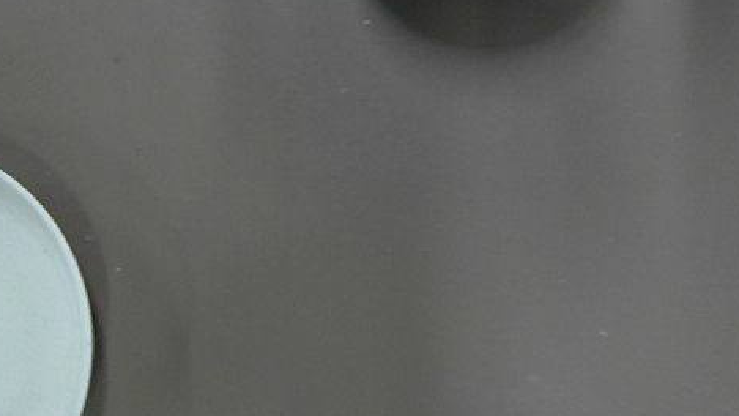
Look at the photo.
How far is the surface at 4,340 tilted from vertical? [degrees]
89 deg
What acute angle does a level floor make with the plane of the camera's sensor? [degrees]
5 deg
